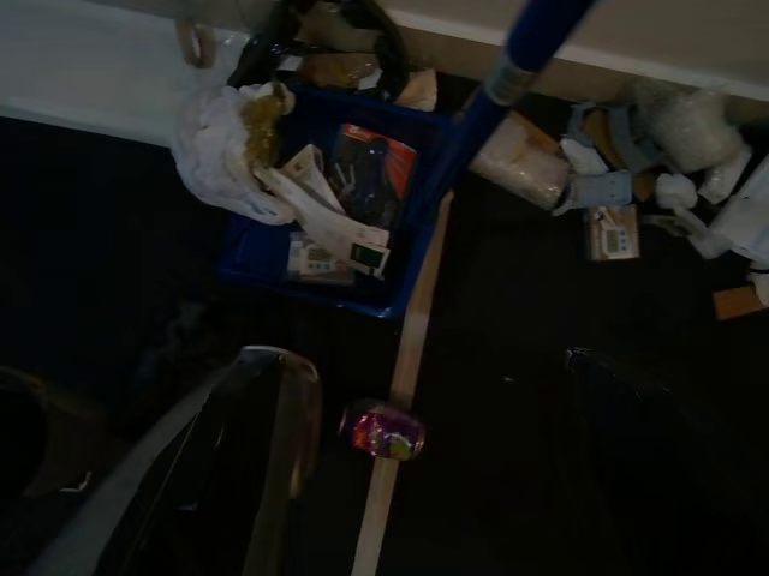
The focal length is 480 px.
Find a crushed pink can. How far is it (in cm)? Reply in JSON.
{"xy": [375, 426], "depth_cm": 59.5}
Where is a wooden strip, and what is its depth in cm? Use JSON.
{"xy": [417, 312], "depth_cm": 64.7}
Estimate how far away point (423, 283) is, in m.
0.646
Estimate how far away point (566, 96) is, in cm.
64.5
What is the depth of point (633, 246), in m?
0.627
